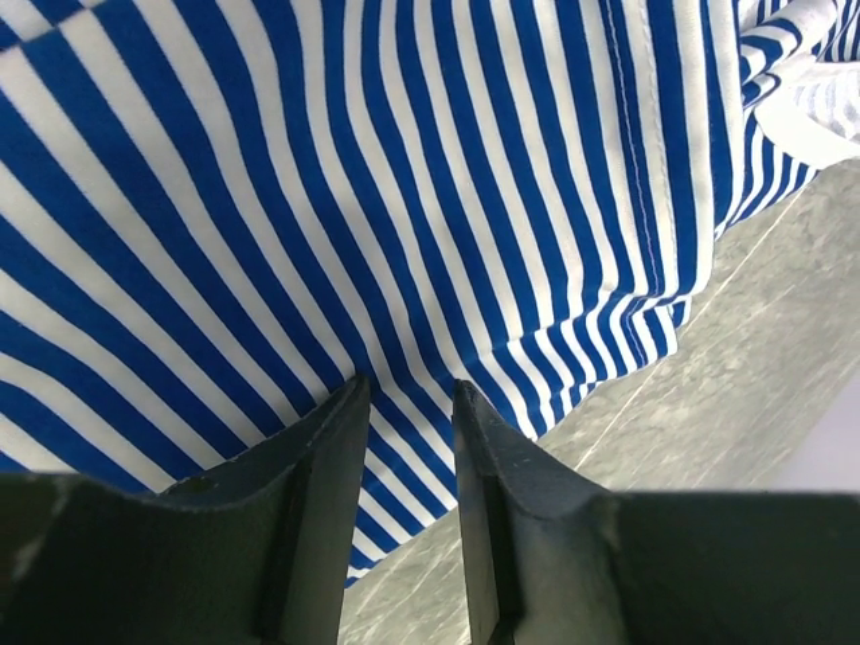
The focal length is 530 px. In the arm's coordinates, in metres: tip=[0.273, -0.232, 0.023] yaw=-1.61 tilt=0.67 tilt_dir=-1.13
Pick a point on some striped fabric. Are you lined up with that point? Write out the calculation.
Striped fabric: pixel (266, 200)
Going straight down, the gripper lands at: (397, 378)
Gap right in the picture ≈ -0.027 m
Gap up in the picture ≈ 0.057 m
Picture right, in the arm's axes = (cos(yaw), sin(yaw)) = (cos(-1.61), sin(-1.61)) = (-0.039, -0.999)
Picture up, in the arm's axes = (-sin(yaw), cos(yaw)) = (0.999, -0.039)
Move = gap right × picture right + gap up × picture up = -0.027 × (-0.039, -0.999) + 0.057 × (0.999, -0.039) = (0.058, 0.025) m
Goal = tip + move = (0.273, -0.232) + (0.058, 0.025) = (0.331, -0.207) m
Distance to move = √(0.058² + 0.025²) = 0.063 m
Lined up (within 0.02 m)? 0.063 ≥ 0.02, so no
